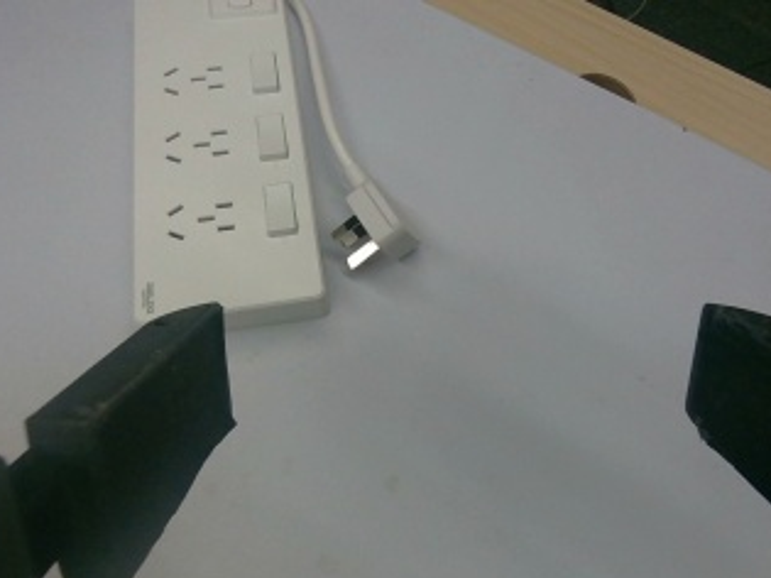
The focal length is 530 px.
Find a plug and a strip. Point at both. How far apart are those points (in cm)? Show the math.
Plug: pixel (373, 241), depth ≈ 26.8 cm
Strip: pixel (221, 157), depth ≈ 26.9 cm
Difference across the image ≈ 8.8 cm
Depth difference = 26.9 − 26.8 = 0.1 cm
Distance = √(difference across the image² + depth difference²) = √(8.8² + 0.1²) = 8.8 cm
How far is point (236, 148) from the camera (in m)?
0.272
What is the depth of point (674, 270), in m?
0.288
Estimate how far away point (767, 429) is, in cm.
7.9
